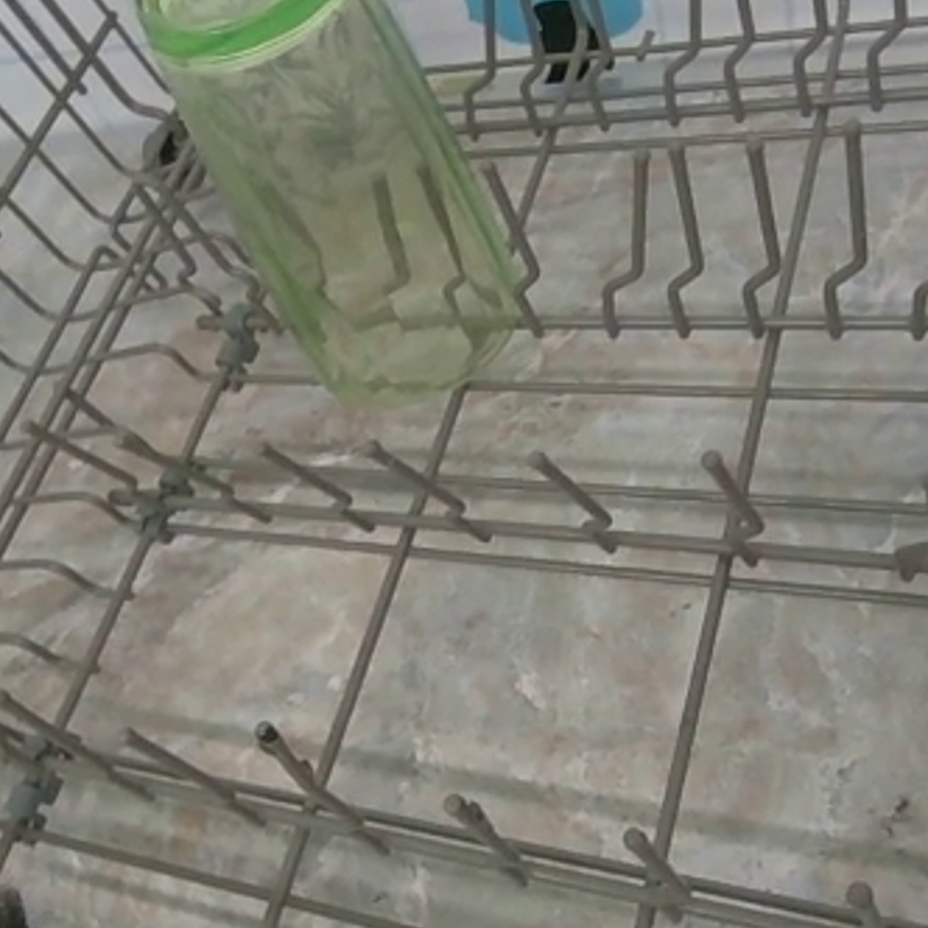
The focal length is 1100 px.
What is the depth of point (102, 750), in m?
0.407
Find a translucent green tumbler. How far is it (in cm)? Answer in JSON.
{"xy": [314, 118], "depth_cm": 29.0}
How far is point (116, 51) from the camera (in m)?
0.612
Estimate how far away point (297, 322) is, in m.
0.365
